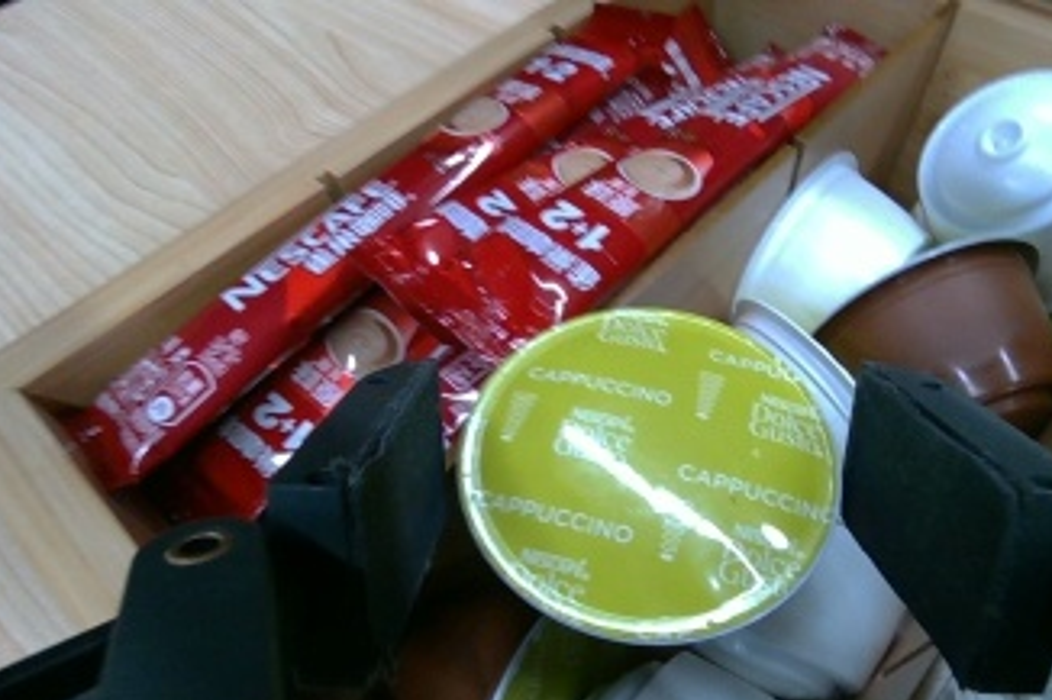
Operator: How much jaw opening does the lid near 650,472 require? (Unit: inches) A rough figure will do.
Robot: Just about 2in.
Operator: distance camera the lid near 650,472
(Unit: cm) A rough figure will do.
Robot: The camera is 8cm from the lid near 650,472.
